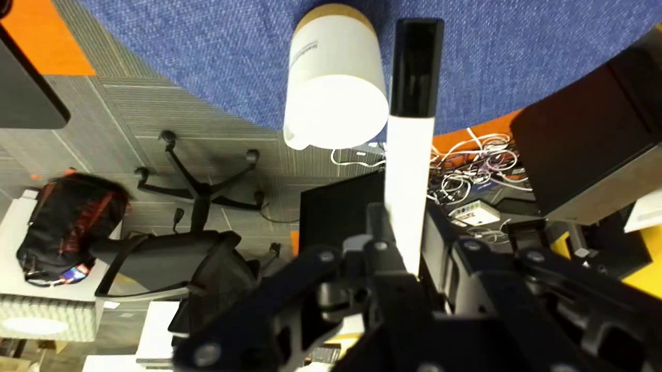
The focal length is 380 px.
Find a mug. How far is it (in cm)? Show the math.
Pixel: (336, 104)
Edge pixels: (288, 76), (383, 76)
Size in the image = 383 - 288 = 95 px
Real size: about 7.8 cm
Distance = focal length * real size / size in the image = 380 * 7.8 / 95 = 31.2 cm
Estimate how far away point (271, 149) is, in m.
1.691
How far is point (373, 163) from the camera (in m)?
1.830
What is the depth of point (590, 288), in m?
0.105
